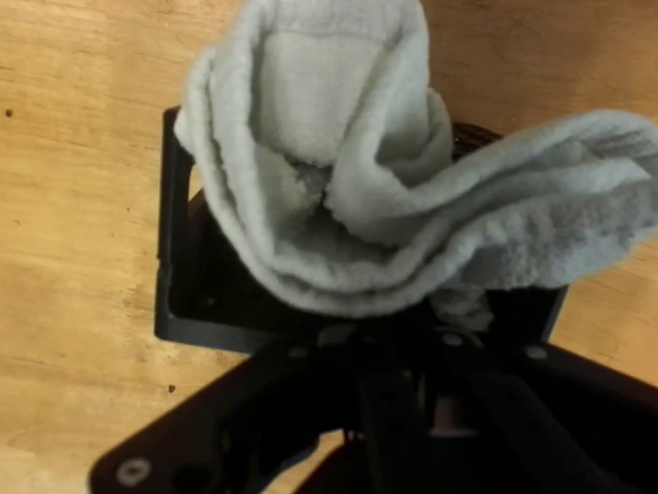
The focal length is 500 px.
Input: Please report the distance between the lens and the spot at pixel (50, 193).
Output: 28.9 centimetres.
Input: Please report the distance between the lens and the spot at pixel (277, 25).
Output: 12.5 centimetres.
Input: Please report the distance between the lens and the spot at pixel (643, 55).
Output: 27.0 centimetres.
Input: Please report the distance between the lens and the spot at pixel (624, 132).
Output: 12.9 centimetres.
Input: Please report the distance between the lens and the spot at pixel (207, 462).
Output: 8.5 centimetres.
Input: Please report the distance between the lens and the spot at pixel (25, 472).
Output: 36.2 centimetres.
